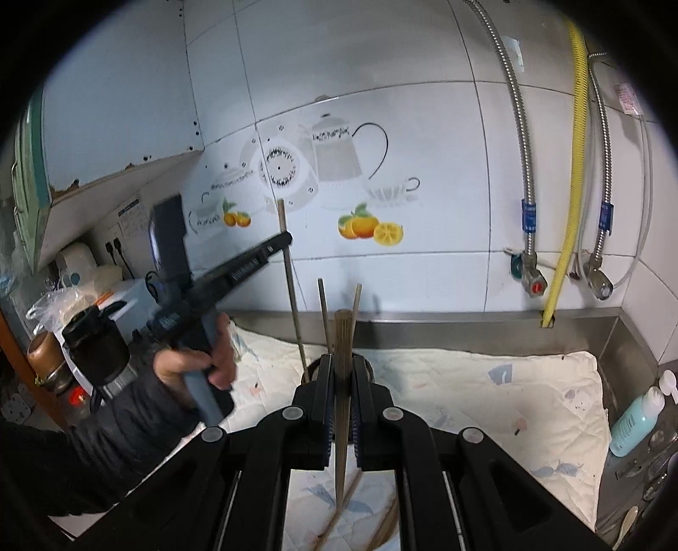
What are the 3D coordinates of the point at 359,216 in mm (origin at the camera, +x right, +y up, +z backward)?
(29, 114, -381)

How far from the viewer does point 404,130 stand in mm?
293

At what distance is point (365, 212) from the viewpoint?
1.229 feet

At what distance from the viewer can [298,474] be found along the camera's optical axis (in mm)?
323

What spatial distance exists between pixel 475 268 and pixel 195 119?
0.554m

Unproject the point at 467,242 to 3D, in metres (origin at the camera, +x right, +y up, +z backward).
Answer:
(0.189, 0.074, -0.349)

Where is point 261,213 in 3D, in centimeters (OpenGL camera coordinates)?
(-13.7, 13.8, -42.5)

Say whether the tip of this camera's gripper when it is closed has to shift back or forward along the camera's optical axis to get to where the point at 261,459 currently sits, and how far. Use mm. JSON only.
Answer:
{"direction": "back", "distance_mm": 74}

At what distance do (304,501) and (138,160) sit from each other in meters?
0.550

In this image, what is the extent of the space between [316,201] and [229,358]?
0.266 metres

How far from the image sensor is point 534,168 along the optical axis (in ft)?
0.834

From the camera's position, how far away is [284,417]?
74mm

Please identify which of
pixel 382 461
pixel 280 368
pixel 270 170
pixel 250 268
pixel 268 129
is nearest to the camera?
pixel 382 461

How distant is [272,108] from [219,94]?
12.1 centimetres

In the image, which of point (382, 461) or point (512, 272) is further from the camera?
point (512, 272)

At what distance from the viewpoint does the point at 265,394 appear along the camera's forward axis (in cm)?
47.9

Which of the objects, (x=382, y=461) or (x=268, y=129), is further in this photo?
(x=268, y=129)

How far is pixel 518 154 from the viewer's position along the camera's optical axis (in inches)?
10.01

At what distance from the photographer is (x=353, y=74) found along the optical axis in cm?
26.5

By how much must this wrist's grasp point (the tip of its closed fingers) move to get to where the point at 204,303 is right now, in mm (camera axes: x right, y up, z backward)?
(-110, 28, -61)

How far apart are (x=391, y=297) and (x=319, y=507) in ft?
1.168

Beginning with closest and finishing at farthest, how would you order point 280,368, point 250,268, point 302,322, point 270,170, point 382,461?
point 382,461, point 250,268, point 270,170, point 302,322, point 280,368

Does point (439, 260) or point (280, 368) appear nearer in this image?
point (439, 260)

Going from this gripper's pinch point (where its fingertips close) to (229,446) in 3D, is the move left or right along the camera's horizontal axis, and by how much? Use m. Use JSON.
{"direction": "left", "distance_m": 0.034}

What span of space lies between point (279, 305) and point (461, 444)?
0.495 metres

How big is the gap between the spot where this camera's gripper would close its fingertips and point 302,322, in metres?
0.374

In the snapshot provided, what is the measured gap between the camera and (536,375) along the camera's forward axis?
0.343 metres
